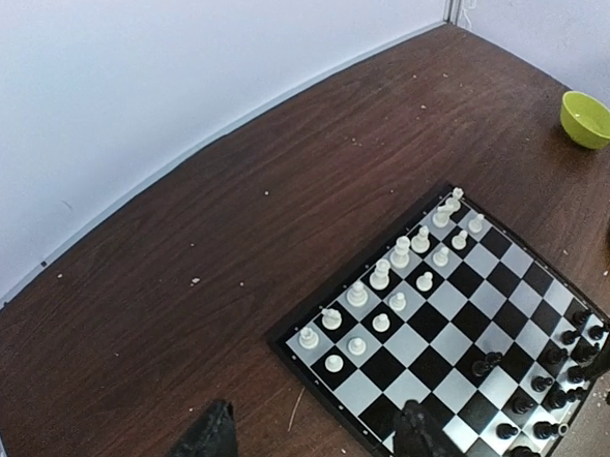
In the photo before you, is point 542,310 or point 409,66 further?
point 409,66

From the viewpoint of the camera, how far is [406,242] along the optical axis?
34.7 centimetres

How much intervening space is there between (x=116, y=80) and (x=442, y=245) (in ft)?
1.42

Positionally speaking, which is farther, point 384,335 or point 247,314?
point 247,314

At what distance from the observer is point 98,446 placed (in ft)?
0.92

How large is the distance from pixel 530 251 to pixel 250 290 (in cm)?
31.9

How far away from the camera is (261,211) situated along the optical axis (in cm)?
41.9

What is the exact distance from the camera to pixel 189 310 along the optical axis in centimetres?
35.9

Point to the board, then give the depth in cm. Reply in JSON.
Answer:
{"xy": [458, 321], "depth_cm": 30.9}

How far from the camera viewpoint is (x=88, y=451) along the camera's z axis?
0.28 meters

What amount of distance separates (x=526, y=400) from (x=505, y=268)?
142 mm

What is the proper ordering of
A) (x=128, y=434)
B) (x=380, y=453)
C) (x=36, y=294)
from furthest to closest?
(x=36, y=294)
(x=128, y=434)
(x=380, y=453)

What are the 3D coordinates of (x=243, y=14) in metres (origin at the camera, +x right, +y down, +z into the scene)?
(-0.086, -0.297, 0.420)

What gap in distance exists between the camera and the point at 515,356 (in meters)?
0.28

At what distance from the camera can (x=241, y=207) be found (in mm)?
425

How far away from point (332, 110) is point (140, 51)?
29.0cm

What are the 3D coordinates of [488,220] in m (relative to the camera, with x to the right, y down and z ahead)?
(0.211, -0.010, 0.365)

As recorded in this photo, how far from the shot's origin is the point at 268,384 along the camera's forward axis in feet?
1.02
